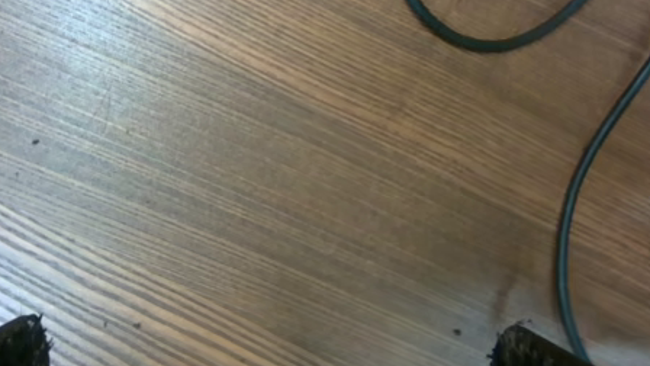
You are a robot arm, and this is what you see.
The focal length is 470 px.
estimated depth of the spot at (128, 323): 24.7 cm.
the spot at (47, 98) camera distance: 23.3 cm.
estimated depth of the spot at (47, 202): 23.7 cm.
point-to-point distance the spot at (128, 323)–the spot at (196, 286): 4.2 cm.
